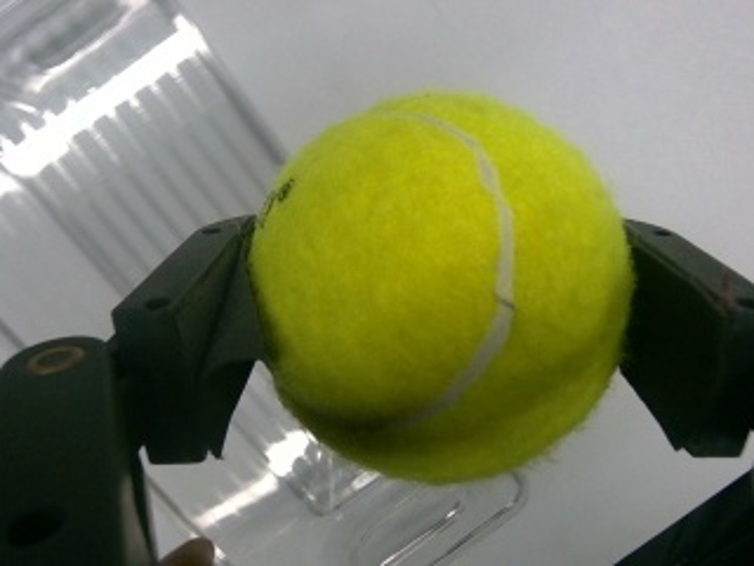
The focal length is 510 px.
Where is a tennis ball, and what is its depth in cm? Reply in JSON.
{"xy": [441, 258], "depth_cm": 7.7}
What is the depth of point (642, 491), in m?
0.267
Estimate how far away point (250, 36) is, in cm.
20.7
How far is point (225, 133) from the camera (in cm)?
21.2
